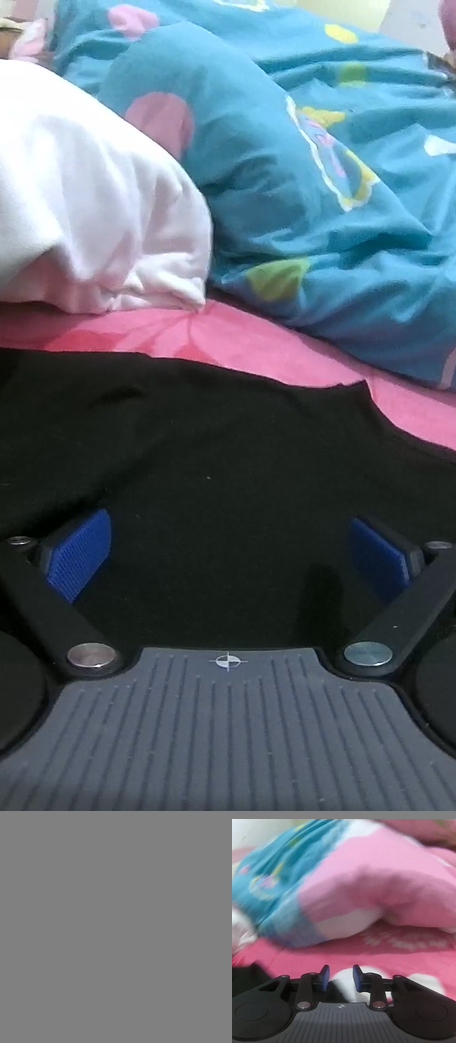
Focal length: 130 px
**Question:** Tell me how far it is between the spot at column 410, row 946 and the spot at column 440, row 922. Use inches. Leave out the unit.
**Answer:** 3

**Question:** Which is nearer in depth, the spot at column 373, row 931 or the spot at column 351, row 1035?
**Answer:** spot at column 351, row 1035

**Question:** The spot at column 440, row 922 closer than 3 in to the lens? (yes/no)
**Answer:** no

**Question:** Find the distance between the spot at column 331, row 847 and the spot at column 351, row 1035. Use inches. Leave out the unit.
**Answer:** 12

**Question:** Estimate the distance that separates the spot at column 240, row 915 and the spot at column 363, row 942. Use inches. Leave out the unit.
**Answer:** 14

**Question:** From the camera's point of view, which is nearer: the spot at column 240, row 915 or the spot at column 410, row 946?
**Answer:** spot at column 410, row 946

